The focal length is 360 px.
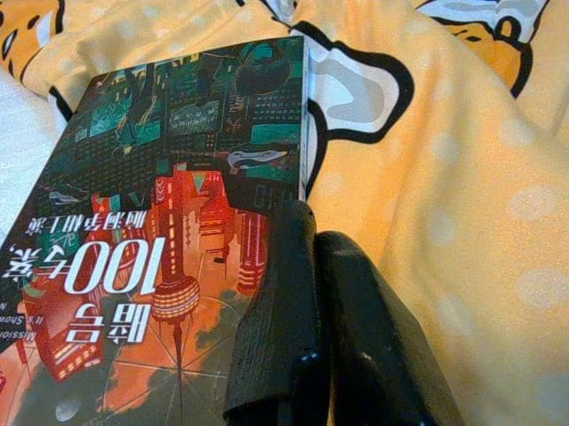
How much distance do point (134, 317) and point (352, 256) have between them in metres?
0.089

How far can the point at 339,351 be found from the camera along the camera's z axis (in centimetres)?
6.4

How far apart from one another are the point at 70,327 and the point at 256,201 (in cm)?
8.4

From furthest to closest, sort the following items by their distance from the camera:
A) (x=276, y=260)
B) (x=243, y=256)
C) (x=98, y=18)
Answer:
(x=98, y=18) → (x=243, y=256) → (x=276, y=260)

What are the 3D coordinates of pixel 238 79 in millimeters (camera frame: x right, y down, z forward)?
(-23, -69, 184)

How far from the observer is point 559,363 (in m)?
0.091

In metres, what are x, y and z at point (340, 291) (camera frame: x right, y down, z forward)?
(0.011, 0.015, 0.069)

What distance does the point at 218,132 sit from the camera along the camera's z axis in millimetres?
168

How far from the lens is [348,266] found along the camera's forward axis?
7.5 cm

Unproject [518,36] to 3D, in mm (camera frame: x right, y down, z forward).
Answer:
(143, -107, 215)

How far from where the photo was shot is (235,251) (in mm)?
132

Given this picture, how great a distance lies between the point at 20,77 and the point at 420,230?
316 mm

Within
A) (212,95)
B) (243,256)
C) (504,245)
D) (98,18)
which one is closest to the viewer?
(504,245)

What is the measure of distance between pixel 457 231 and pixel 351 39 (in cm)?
12.1

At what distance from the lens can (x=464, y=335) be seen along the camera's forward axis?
9.9cm

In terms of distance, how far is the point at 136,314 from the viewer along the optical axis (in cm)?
13.0

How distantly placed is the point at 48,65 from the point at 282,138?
0.201m

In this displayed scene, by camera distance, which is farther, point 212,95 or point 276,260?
point 212,95

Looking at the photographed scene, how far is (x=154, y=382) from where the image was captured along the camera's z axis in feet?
0.373

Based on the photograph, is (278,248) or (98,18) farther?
(98,18)

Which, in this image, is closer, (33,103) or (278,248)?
(278,248)

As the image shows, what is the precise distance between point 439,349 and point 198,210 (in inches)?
3.91

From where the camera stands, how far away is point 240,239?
0.135m
